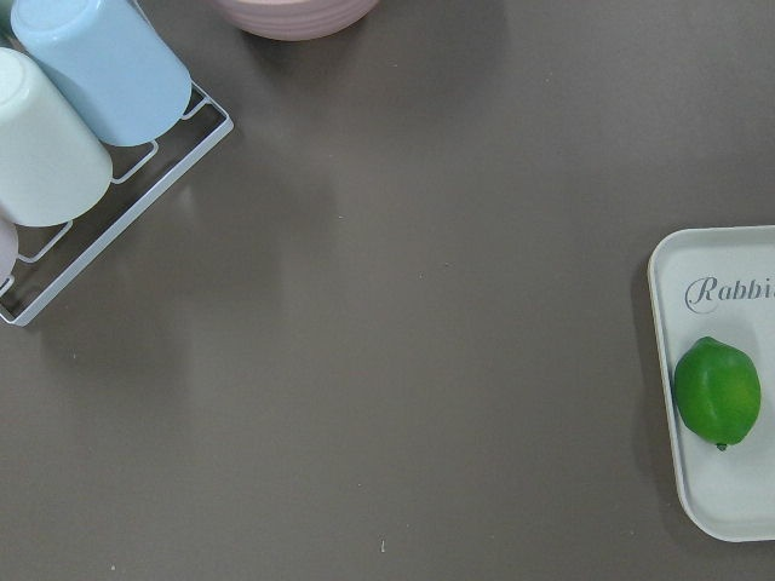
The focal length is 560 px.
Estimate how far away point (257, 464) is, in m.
0.398
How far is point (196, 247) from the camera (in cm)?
43.0
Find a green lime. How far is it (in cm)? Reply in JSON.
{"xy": [717, 392], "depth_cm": 36.8}
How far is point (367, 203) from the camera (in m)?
0.436
